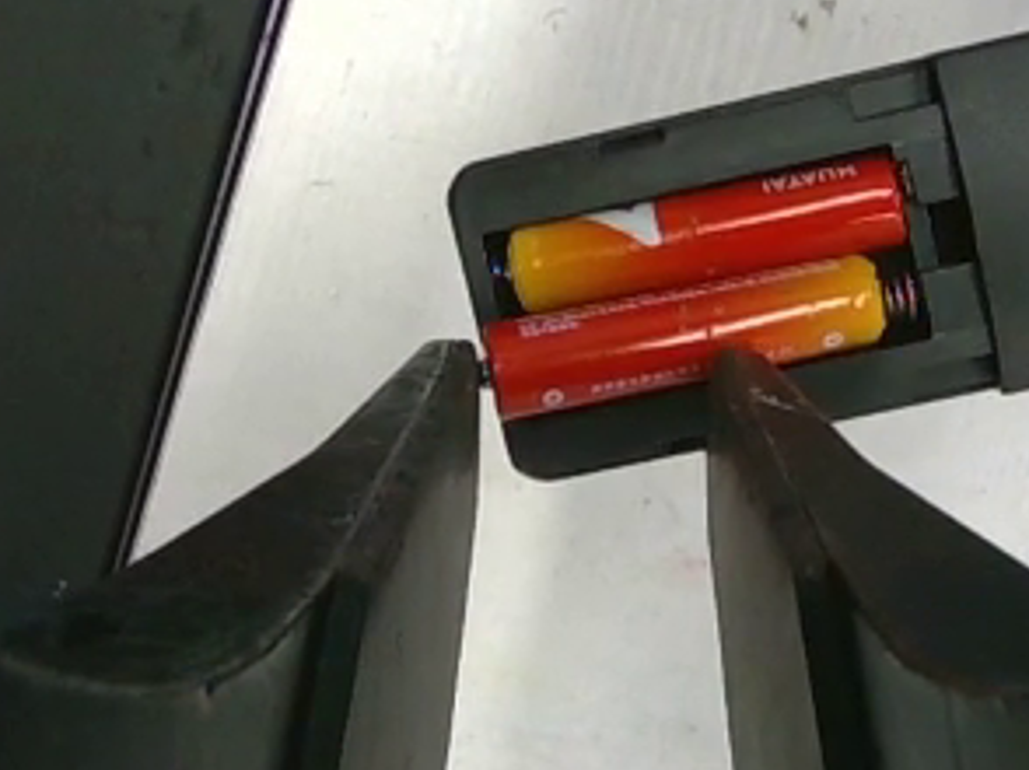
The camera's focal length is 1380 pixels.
Prompt: I'd like the real length of the small battery located at x=845, y=208, please. In mm, please.
Response: 45

Prompt: Depth of the small battery located at x=845, y=208 from the viewer? In mm, please.
Response: 145

